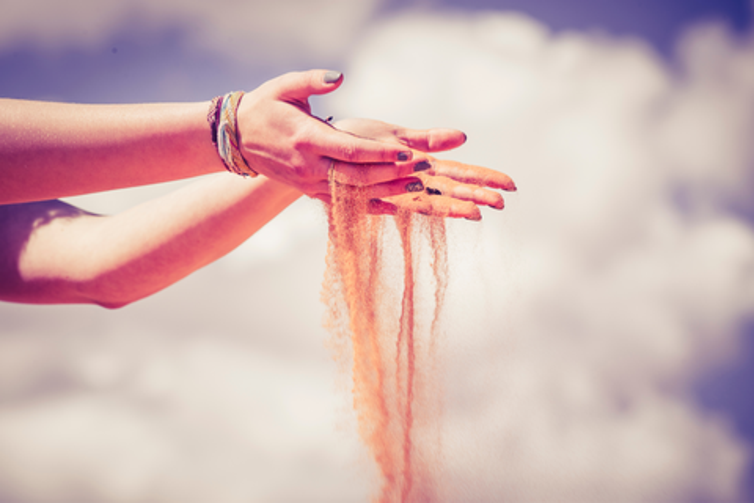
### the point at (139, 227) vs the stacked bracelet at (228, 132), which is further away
the point at (139, 227)

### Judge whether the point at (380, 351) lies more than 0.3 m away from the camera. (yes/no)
yes

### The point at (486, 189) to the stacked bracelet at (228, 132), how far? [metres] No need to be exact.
about 0.23 m

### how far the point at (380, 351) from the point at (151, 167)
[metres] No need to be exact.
about 0.28 m

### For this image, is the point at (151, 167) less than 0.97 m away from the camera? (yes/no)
yes

